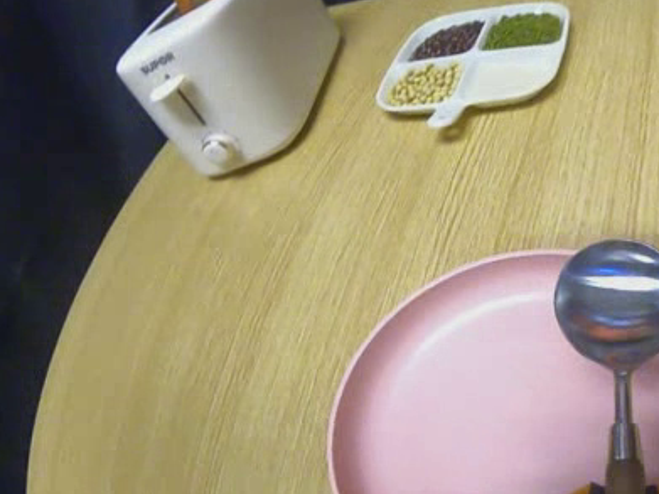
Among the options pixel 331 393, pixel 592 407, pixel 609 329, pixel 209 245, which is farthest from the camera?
pixel 209 245

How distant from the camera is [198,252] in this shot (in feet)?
1.57

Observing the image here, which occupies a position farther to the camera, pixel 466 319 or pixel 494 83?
pixel 494 83

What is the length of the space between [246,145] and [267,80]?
0.218 feet

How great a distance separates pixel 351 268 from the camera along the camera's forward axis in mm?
371

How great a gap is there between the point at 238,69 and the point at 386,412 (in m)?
0.31

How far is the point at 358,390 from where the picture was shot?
280 millimetres

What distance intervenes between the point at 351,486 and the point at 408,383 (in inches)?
2.75

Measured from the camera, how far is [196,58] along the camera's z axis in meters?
0.40

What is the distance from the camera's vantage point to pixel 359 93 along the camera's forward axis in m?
0.51

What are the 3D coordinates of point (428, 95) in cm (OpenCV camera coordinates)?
(7.3, -14.0, 43.3)

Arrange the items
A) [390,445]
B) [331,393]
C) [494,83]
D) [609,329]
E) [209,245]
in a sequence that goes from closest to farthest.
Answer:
[609,329] < [390,445] < [331,393] < [494,83] < [209,245]

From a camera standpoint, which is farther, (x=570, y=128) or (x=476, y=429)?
(x=570, y=128)

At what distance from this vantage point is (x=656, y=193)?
0.931 feet

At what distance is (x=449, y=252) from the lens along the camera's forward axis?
337 millimetres

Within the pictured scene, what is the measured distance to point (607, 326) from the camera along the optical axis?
142mm

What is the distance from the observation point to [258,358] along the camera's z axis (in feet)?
1.21

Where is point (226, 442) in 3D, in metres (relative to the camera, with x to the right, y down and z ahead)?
(-0.081, 0.138, 0.347)

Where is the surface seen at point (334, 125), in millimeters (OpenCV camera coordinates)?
(-2, -122, 497)

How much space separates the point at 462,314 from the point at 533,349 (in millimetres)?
46

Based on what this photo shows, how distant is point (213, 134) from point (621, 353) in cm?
40.9

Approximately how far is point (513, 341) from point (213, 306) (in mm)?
245

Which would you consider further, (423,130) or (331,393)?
(423,130)
